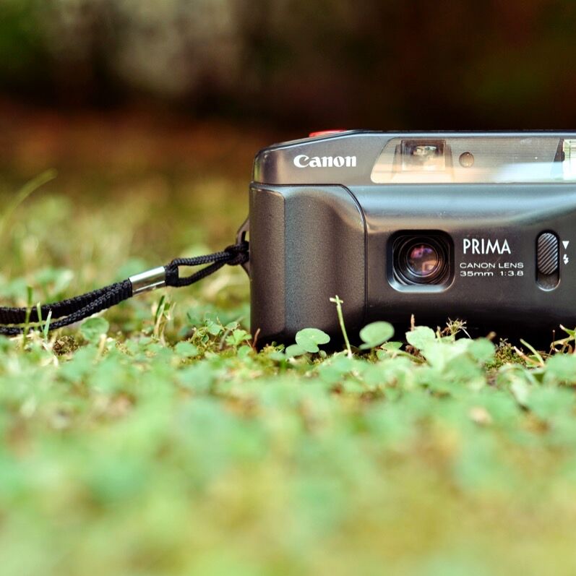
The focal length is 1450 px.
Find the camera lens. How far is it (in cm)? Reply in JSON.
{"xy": [420, 259], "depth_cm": 48.4}
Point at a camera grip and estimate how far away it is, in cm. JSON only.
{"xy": [305, 259], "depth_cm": 48.3}
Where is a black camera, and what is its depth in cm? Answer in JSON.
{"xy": [446, 230], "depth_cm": 47.9}
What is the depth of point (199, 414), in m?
0.385
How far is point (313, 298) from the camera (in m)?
0.484
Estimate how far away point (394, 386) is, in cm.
44.7
